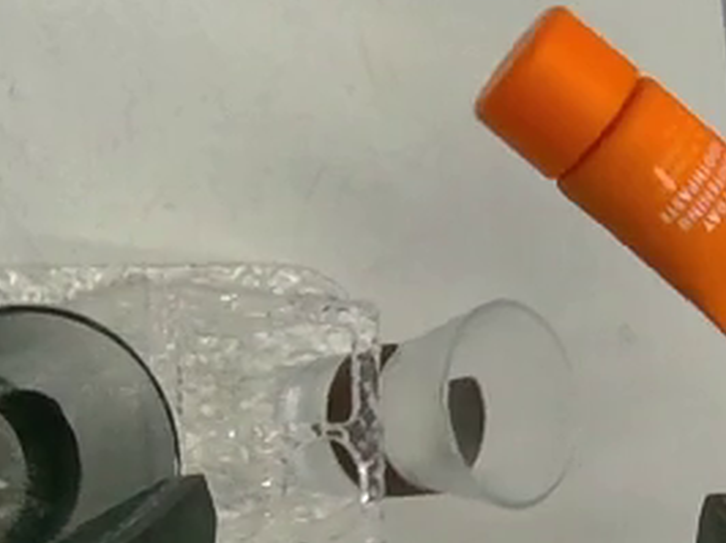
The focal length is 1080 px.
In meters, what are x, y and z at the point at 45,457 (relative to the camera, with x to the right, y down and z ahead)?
(-0.097, 0.057, 0.336)

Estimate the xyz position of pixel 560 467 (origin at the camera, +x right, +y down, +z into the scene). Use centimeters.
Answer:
(8.1, 8.0, 42.7)

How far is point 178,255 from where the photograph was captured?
0.461 metres

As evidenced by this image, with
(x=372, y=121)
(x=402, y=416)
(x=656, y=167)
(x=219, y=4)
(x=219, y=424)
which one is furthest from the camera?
(x=372, y=121)

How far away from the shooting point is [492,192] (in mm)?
612

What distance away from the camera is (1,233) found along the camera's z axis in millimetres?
410

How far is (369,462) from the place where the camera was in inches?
16.44

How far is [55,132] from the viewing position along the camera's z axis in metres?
0.433

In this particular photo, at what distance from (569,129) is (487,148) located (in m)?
0.406

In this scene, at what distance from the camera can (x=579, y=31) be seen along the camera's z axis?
21.5 centimetres

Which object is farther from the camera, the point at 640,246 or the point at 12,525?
the point at 12,525

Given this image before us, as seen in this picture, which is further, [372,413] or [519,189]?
[519,189]

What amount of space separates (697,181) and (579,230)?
456 mm

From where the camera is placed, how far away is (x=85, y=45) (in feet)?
1.476

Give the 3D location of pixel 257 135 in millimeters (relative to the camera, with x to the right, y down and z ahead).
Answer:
(-46, -60, 502)

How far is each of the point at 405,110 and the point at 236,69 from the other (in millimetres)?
107

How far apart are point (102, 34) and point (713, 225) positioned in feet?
1.015

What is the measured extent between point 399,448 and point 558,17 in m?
0.235

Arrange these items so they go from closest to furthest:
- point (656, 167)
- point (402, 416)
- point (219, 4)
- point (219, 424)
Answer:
point (656, 167)
point (402, 416)
point (219, 424)
point (219, 4)

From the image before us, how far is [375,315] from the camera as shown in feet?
1.731

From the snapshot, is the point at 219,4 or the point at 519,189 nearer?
the point at 219,4

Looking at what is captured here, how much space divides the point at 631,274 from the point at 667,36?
19.8cm

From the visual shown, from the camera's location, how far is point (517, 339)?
444 millimetres
